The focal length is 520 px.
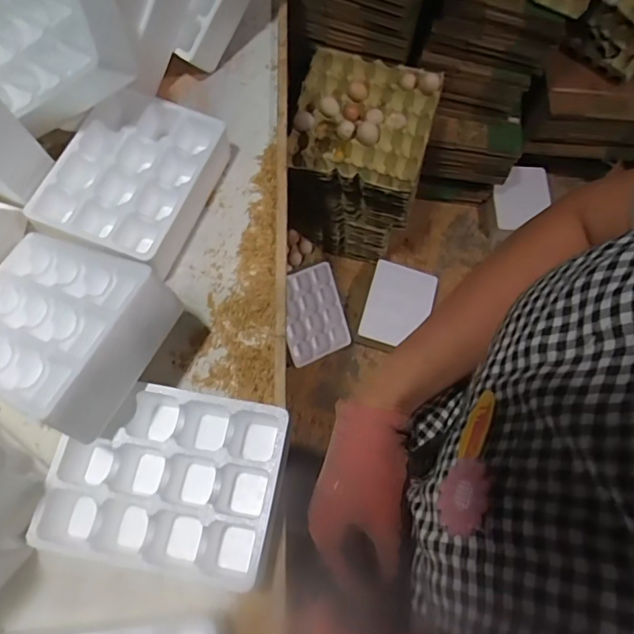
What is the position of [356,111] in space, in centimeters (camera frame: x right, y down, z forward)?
(8.6, -44.6, 111.6)

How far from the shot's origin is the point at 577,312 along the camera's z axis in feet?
0.84

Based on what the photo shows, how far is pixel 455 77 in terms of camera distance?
1271 mm

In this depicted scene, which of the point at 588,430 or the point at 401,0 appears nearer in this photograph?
the point at 588,430

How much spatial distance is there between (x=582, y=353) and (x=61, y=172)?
0.66 meters

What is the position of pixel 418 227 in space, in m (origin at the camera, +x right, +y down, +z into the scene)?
(0.314, -0.277, 1.590)

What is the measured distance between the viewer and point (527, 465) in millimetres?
233

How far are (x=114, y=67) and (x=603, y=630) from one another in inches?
26.30

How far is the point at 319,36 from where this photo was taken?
1.13 m

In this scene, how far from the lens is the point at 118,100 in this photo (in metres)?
0.71

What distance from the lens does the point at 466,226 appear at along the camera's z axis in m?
1.61

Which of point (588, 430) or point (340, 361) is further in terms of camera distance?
point (340, 361)

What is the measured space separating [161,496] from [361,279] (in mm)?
1044

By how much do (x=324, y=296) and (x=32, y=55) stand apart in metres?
0.90

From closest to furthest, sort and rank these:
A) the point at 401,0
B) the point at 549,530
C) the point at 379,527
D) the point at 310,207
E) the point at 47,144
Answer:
1. the point at 549,530
2. the point at 379,527
3. the point at 47,144
4. the point at 401,0
5. the point at 310,207

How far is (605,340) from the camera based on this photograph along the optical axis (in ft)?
0.77

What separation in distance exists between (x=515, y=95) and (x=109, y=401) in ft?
4.05

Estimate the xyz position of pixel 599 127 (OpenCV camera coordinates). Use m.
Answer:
(0.797, -0.534, 1.454)

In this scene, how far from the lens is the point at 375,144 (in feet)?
3.60

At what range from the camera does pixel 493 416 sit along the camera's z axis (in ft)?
0.90

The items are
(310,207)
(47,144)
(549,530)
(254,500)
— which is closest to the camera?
(549,530)

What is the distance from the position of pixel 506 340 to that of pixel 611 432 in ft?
0.35

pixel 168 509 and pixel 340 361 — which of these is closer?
pixel 168 509
